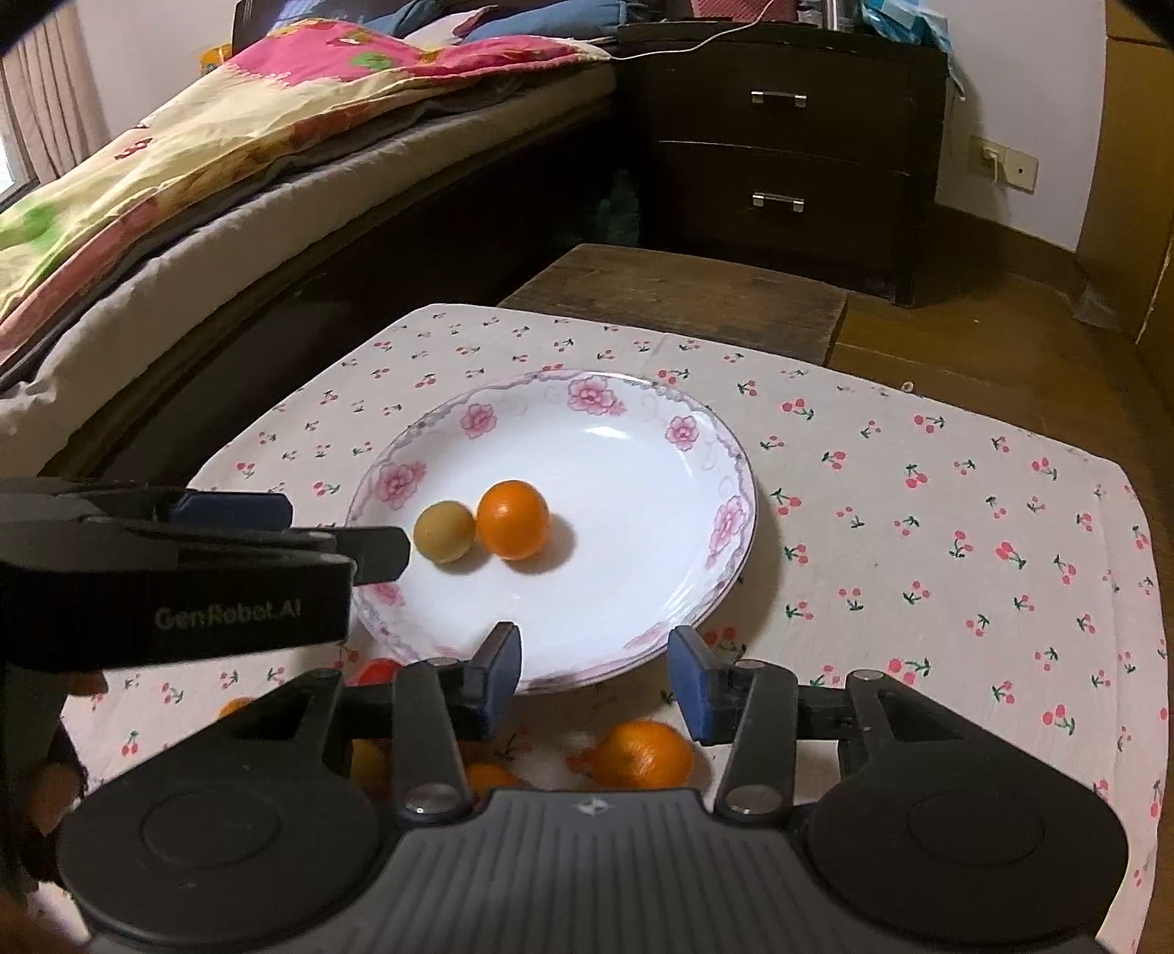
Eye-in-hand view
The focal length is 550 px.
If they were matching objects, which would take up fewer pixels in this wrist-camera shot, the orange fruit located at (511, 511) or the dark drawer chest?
the dark drawer chest
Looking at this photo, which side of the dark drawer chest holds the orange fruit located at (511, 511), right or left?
left
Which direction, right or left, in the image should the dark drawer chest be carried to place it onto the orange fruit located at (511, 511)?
left
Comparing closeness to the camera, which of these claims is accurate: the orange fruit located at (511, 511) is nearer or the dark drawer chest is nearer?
the orange fruit is nearer
